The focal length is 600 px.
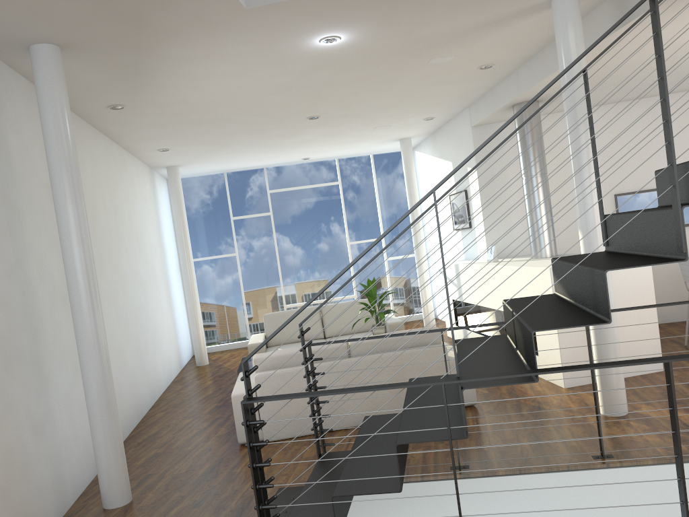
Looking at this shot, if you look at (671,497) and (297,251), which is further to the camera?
(297,251)

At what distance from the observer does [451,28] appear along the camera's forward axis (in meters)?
3.62

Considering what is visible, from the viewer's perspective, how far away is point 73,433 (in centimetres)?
340

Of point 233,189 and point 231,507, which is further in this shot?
point 233,189

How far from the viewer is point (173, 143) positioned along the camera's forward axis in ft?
19.0

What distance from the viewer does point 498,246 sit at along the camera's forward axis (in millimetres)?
6072

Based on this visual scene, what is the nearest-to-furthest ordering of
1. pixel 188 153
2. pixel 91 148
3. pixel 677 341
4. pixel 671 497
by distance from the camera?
1. pixel 671 497
2. pixel 91 148
3. pixel 677 341
4. pixel 188 153

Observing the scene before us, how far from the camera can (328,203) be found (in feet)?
27.4

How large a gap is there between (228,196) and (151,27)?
521cm

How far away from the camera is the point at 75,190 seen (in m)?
3.06

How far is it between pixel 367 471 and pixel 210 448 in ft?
6.36

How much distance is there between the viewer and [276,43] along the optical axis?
3460 millimetres

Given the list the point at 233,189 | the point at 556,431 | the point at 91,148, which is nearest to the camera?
the point at 556,431

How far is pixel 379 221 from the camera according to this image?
8.43 meters

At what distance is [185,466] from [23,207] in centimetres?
175

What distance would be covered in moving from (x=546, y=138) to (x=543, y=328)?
448 cm

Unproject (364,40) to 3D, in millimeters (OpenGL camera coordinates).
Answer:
(121, 1417, -3624)

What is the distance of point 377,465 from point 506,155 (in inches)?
175

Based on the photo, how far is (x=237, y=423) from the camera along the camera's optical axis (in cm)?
384

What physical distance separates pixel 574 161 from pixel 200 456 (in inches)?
113

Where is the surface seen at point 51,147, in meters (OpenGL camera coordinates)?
(-1.48, 0.64, -3.02)

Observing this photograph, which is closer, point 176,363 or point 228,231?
point 176,363

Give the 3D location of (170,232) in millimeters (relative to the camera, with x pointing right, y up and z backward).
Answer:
(-2252, 538, -7722)
